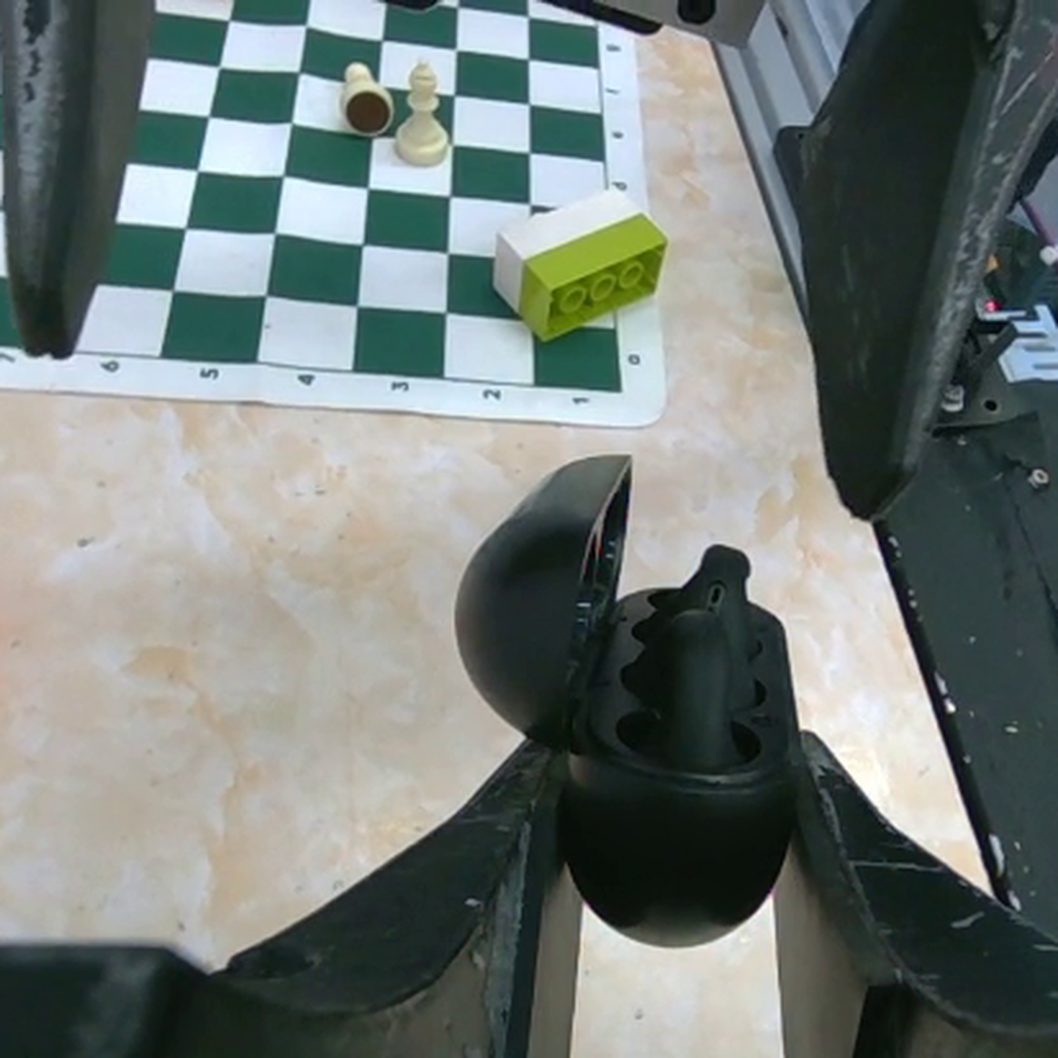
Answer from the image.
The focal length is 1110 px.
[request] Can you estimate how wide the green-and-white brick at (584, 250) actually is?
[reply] 0.047 meters
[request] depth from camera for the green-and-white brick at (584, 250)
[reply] 0.469 meters
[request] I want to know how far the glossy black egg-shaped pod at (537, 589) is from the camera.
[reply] 0.126 meters
